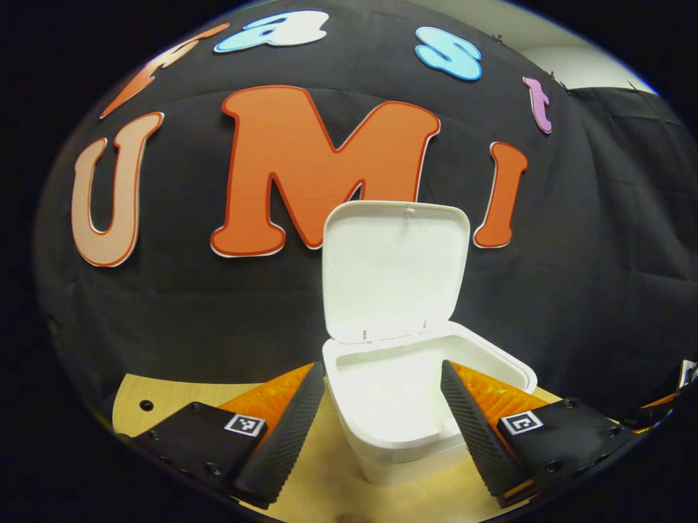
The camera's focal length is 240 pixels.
Q: Point column 514, row 182 is how far from the camera in millimeters?
A: 426 millimeters
Q: Point column 352, row 265 is how far from the camera in millimeters?
A: 264 millimeters
Q: Point column 331, row 344 is how far from the camera in millimeters?
A: 282 millimeters
Q: Point column 331, row 309 is how far from the camera in millimeters?
A: 275 millimeters
Q: Point column 507, row 119 is how far from the camera in millimeters?
A: 379 millimeters
